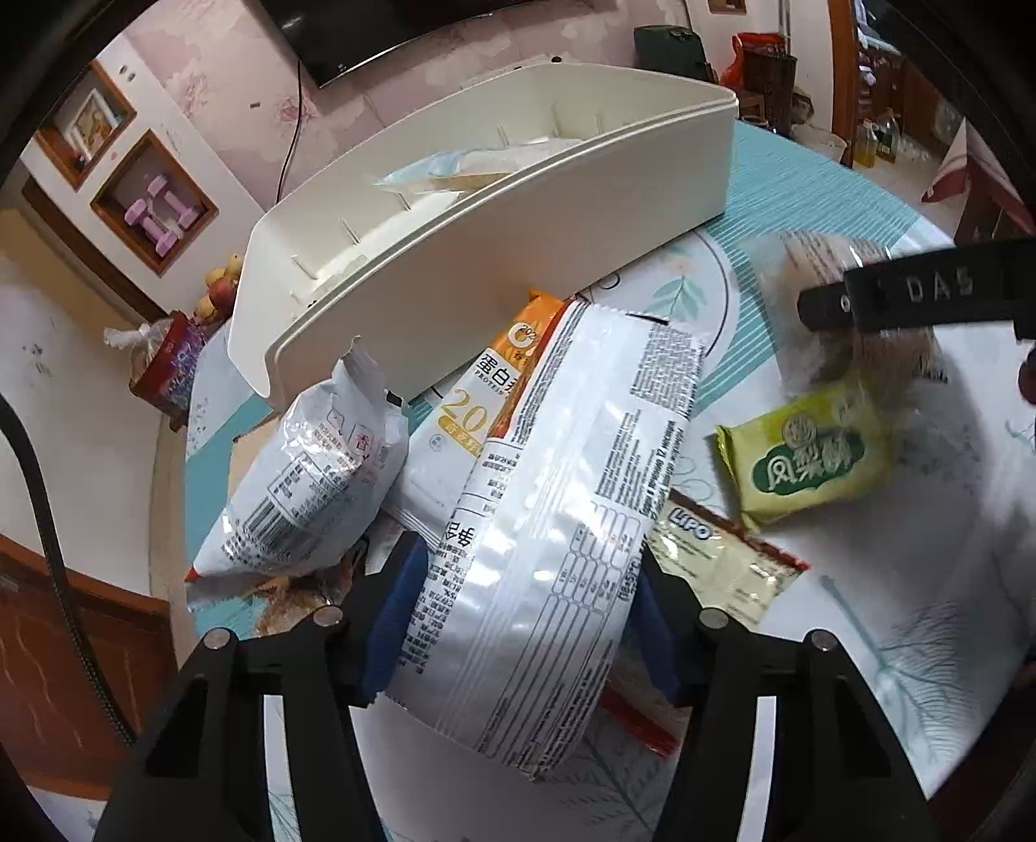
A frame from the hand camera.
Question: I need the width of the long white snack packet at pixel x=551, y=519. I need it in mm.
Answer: 55 millimetres.

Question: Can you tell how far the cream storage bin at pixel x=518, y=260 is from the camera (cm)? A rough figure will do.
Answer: 16 centimetres.

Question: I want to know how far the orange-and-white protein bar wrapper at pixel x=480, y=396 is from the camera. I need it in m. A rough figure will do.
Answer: 0.18 metres.

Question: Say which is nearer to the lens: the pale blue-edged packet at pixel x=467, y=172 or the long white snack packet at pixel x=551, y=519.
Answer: The long white snack packet.

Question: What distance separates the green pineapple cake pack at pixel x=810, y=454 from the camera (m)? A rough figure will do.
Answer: 0.12 metres.

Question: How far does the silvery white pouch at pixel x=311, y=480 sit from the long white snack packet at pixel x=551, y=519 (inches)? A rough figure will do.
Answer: 3 inches.

